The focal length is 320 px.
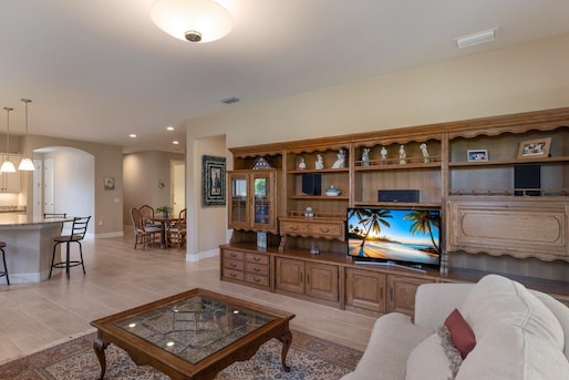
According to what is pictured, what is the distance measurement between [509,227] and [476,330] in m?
1.99

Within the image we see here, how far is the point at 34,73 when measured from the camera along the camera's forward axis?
12.2ft

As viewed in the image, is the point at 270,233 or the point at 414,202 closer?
the point at 414,202

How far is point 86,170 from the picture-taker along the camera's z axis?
9.17m

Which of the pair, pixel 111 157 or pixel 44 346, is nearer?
pixel 44 346

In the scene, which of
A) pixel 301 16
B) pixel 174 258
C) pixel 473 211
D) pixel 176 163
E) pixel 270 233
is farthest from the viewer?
pixel 176 163

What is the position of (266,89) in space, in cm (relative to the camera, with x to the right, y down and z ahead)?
(-26, -142, 447)

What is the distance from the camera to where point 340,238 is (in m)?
4.02

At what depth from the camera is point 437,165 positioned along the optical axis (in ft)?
11.2

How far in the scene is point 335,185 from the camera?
4.38 m

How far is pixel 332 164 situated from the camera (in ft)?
14.4

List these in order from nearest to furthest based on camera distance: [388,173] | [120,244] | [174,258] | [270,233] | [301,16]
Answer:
[301,16]
[388,173]
[270,233]
[174,258]
[120,244]

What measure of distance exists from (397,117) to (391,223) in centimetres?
128

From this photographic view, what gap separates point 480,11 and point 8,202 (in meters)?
10.3

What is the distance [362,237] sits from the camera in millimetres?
3855

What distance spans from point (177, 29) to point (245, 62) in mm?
1489

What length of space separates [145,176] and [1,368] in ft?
29.4

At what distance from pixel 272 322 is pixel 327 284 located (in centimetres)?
170

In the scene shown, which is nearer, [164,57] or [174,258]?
[164,57]

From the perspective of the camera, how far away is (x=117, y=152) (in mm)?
9545

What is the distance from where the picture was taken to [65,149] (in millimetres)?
8474

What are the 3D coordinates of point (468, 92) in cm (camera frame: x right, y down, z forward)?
(197, -105, 348)

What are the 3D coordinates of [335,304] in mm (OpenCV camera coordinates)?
(604, 1349, 3838)
